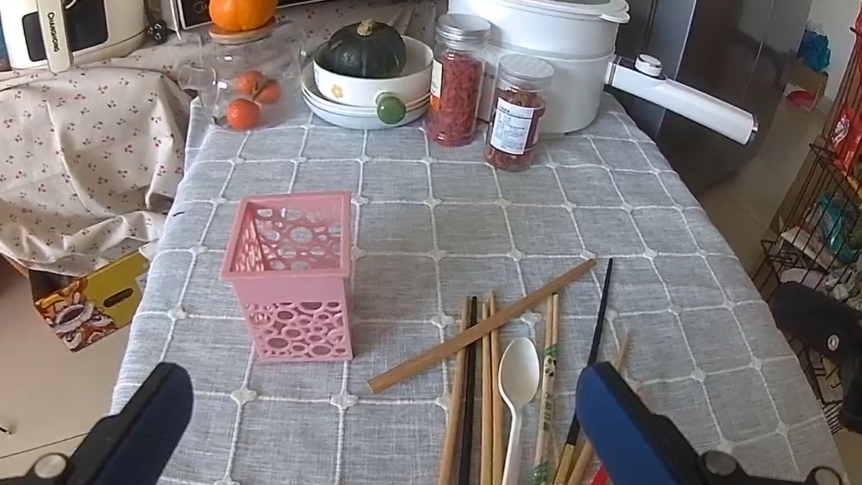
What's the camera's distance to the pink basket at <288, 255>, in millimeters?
341 mm
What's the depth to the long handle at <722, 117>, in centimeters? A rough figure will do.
43 cm
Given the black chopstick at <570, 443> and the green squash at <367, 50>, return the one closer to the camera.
the black chopstick
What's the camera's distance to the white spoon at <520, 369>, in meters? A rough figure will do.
0.31 m
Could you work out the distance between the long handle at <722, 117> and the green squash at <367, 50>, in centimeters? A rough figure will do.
44 cm
